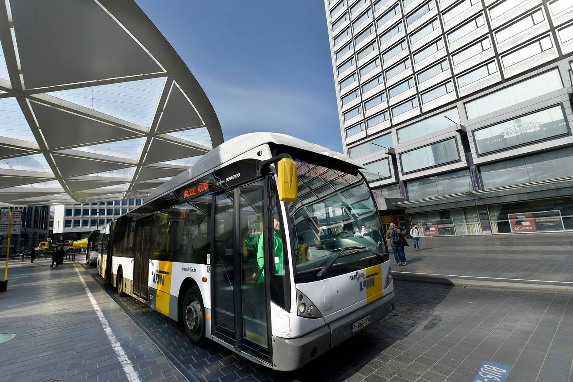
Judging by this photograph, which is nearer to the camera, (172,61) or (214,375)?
(214,375)

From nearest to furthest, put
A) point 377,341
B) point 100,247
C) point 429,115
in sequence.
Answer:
1. point 377,341
2. point 100,247
3. point 429,115

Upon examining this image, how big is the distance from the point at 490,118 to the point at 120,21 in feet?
96.2

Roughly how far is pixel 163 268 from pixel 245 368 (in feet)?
9.96

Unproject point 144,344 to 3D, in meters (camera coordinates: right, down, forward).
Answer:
(-2.62, 2.82, 4.62)

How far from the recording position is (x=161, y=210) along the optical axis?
6176 mm

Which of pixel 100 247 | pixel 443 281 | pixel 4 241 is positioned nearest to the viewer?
pixel 443 281

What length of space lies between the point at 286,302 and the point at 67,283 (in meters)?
14.8

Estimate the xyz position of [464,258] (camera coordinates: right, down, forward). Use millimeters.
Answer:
(7818, 2965, 11000)

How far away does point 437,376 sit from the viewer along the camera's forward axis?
297 cm

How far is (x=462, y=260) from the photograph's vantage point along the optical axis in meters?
10.6

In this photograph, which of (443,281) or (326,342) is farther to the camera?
(443,281)

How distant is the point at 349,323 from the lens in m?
3.12

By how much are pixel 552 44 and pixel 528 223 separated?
15.1m

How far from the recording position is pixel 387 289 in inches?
158

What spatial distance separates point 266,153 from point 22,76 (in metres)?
10.4

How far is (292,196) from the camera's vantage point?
2680 millimetres

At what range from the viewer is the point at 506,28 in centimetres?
2323

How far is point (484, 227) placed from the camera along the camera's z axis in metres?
24.1

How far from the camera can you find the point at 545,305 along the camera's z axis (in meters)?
4.96

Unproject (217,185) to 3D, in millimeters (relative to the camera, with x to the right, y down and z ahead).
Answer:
(-1169, -97, 4242)

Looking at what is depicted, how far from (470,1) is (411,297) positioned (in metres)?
33.2

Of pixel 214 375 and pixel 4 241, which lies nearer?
pixel 214 375
